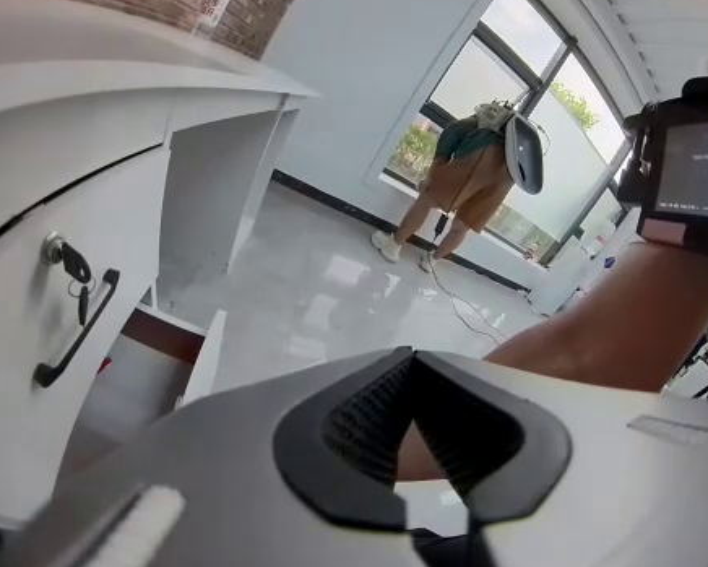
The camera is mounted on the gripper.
**What is the distance between the spot at column 323, row 184 and the person near column 460, row 171, measured point to point?**
104cm

**Depth estimate for the spot at column 194, row 148, please.**
65cm

**Tell me if the spot at column 249, row 86 is beyond 30cm from the camera.**
no

**Would you say the person near column 460, row 171 sits under 70cm away from the camera?**
no

**Taking 300cm as the threshold, is the spot at column 548, row 85 beyond it from the camera?**
no

**How much distance separates the camera from the spot at column 323, row 184?**
181cm

**What's the camera depth reading for the spot at column 455, row 311?**
164cm

